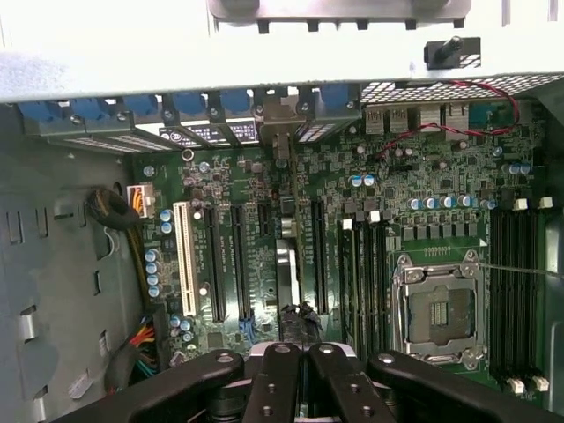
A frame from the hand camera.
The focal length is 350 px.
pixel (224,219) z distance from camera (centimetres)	27
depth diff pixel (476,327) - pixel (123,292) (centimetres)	4
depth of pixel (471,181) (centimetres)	27
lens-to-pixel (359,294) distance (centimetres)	28
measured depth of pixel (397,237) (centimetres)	27
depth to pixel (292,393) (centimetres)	8
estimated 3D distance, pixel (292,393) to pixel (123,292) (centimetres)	20
